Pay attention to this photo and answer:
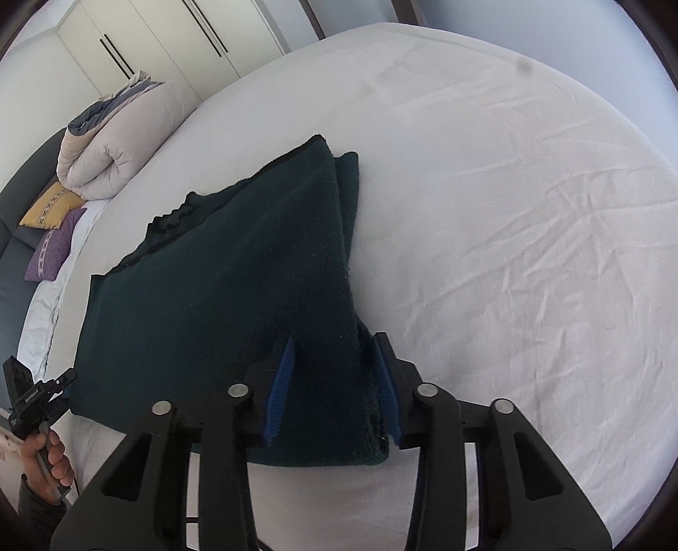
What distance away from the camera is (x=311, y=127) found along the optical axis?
0.342 m

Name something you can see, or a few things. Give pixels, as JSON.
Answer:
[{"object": "rolled grey quilt", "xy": [114, 139]}, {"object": "yellow pillow", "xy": [50, 203]}, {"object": "purple pillow", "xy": [52, 252]}]

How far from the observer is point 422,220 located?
0.612 feet

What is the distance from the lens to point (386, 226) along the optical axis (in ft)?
0.645

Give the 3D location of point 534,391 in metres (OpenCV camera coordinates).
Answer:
(0.110, 0.065, 0.107)

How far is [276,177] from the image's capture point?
26.6cm

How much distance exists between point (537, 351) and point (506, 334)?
0.078 feet

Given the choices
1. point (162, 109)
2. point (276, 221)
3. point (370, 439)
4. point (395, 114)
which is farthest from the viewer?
point (162, 109)

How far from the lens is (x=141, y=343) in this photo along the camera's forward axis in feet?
0.706

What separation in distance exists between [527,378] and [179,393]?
0.248 meters

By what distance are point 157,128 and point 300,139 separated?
44.23 inches

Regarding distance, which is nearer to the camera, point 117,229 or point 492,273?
point 492,273

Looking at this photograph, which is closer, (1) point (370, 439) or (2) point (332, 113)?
(1) point (370, 439)

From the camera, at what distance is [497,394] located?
11.6 centimetres

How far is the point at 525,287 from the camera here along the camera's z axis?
0.132 metres

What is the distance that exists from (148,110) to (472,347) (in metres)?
1.494

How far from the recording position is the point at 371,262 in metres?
0.185

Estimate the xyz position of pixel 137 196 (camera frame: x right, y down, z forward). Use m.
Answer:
(-0.579, -0.230, 0.573)
